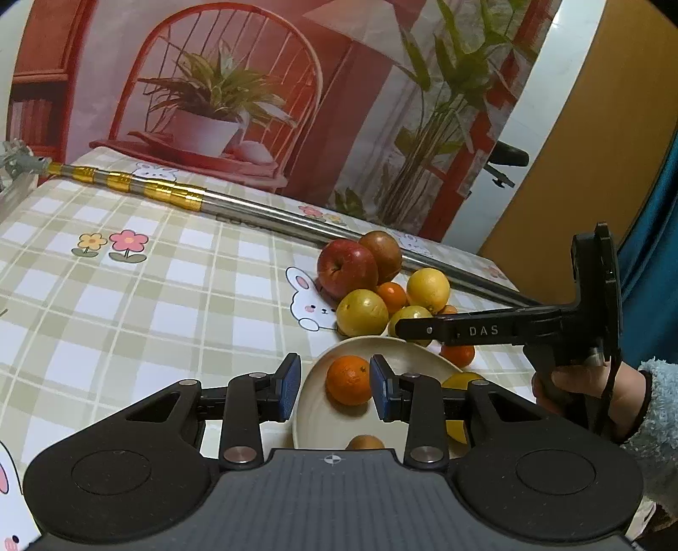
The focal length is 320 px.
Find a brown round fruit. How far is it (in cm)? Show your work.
Pixel: (384, 247)
Endpoints: (372, 231), (393, 276)
Size in the image = √((393 − 372)² + (276 − 231)²) = 50 px
Physical size ≈ 5.8 cm
Distance from the camera = focal length × physical size ÷ size in the image = 320 × 5.8 ÷ 50 = 37.1 cm
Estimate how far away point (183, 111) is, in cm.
51.8
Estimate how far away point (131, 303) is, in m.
0.214
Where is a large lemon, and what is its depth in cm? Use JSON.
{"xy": [427, 285], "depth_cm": 36.1}
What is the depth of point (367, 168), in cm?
72.5
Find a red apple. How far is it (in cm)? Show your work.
Pixel: (347, 266)
Endpoints: (318, 275), (374, 258)
Size in the image = √((374 − 318)² + (275 − 258)²) = 59 px
Physical size ≈ 5.9 cm
Distance from the camera = focal length × physical size ÷ size in the image = 320 × 5.9 ÷ 59 = 32.0 cm
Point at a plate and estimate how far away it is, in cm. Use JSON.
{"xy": [323, 423], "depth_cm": 20.2}
